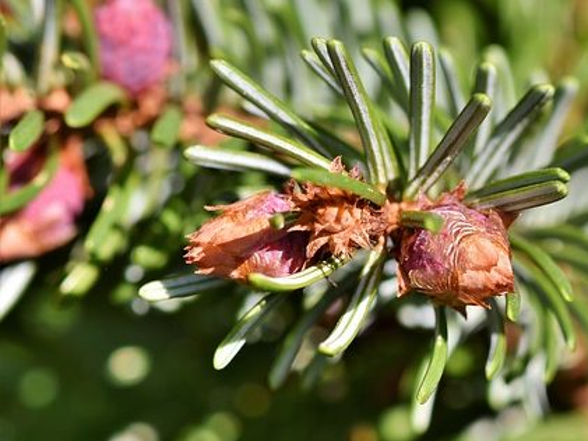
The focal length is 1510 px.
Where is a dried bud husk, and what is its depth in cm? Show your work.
Pixel: (247, 240)
Opposite edges: (186, 249), (306, 233)
Size in the image = √((306 - 186)² + (249 - 233)²) = 121 px
Actual size ≈ 1.1 cm
Distance from the camera = focal length · actual size / size in the image = 1510 · 1.1 / 121 = 13.7 cm
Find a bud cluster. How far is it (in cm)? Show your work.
Pixel: (351, 230)
Opposite edges: (200, 228), (507, 253)
Size in the image = √((507 - 200)² + (253 - 228)²) = 308 px
Actual size ≈ 2.8 cm
Distance from the camera = focal length · actual size / size in the image = 1510 · 2.8 / 308 = 13.7 cm
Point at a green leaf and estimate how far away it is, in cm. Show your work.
Pixel: (363, 117)
Opposite edges: (333, 41), (390, 182)
Size in the image = √((390 - 333)² + (182 - 41)²) = 152 px
Actual size ≈ 1.4 cm
Distance from the camera = focal length · actual size / size in the image = 1510 · 1.4 / 152 = 13.9 cm
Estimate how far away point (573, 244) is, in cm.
16.7
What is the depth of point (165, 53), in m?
0.169
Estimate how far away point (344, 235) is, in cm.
13.6
